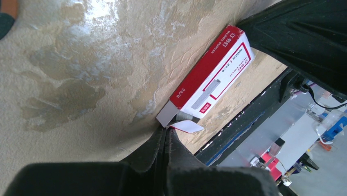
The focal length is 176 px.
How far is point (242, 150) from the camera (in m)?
0.386
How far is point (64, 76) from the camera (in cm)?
7.7
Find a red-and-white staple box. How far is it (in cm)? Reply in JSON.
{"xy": [213, 73], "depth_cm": 12.1}
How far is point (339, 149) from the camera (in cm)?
220.1
